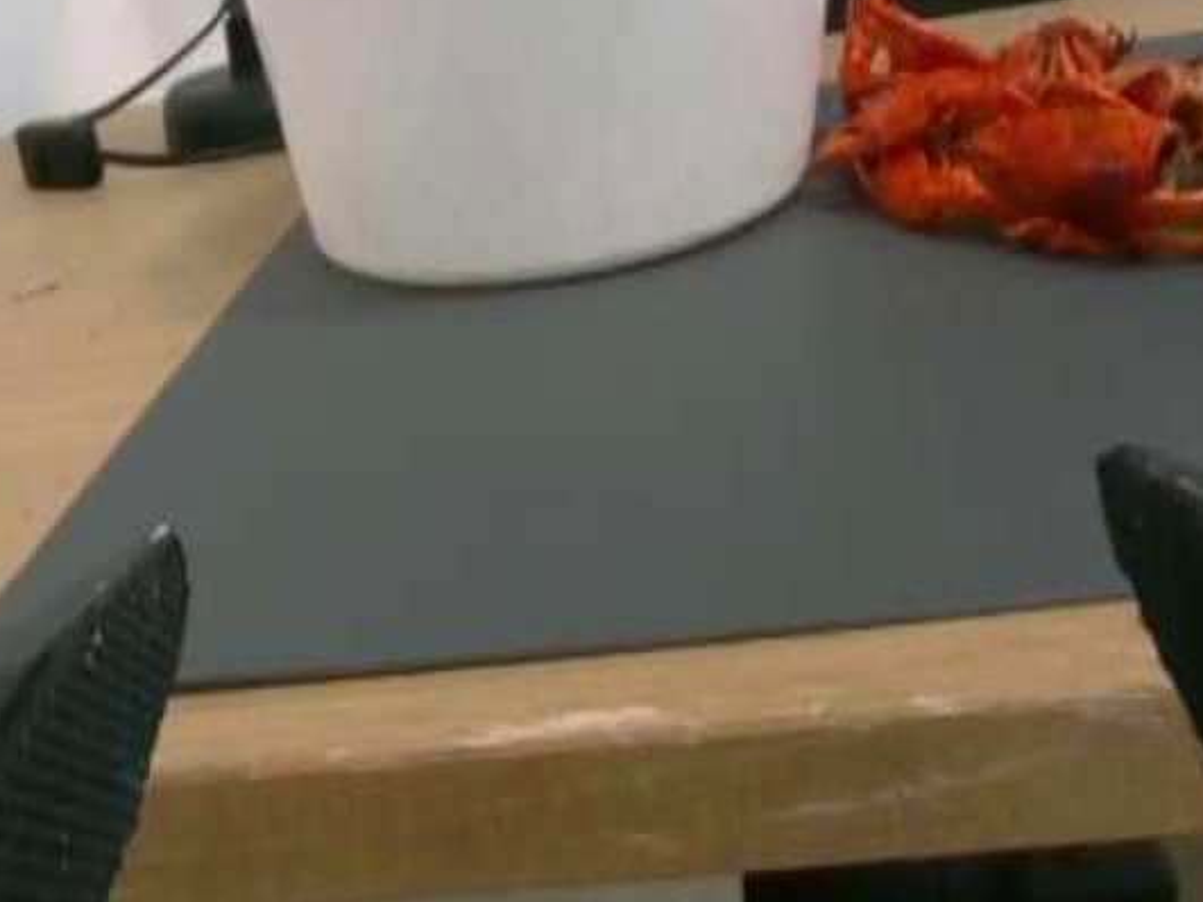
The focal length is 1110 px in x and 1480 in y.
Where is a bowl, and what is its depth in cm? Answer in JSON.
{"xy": [547, 73], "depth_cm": 31.8}
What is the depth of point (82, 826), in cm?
10.0
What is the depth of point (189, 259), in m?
0.450
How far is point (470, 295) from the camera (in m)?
0.353
